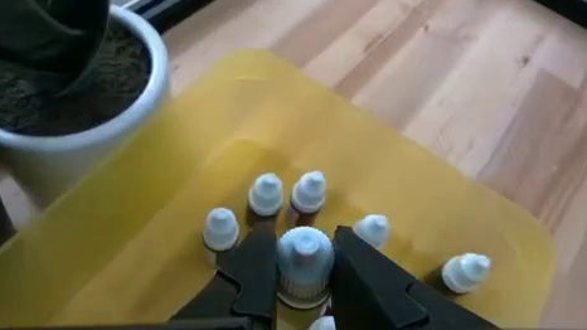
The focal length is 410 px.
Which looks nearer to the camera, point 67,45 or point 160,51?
point 67,45

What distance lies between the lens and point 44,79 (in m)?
0.17

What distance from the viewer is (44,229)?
0.16 meters

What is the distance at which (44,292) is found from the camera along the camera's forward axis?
0.619ft

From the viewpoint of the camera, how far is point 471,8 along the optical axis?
39.9 cm

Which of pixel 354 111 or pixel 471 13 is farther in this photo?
pixel 471 13

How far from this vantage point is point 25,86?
18.1cm

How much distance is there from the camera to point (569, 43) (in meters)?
0.39

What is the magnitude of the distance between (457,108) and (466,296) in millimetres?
159

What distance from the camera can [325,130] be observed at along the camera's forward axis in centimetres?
23.6

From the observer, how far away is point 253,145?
0.882ft

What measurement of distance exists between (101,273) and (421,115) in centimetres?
24.1

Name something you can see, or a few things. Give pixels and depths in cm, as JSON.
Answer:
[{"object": "white pot", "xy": [73, 97], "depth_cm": 18.3}, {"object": "tray floor", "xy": [187, 163], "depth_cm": 24.2}, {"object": "tiny food coloring bottle", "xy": [304, 260], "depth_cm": 9.0}]

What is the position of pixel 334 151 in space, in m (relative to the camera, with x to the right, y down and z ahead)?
(0.024, -0.008, 0.242)

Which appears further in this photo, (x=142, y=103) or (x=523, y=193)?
(x=523, y=193)

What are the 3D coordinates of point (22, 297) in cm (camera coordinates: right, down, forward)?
(-12.0, 5.9, 17.3)

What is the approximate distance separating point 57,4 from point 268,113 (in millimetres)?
136

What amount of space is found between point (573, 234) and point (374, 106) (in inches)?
6.32
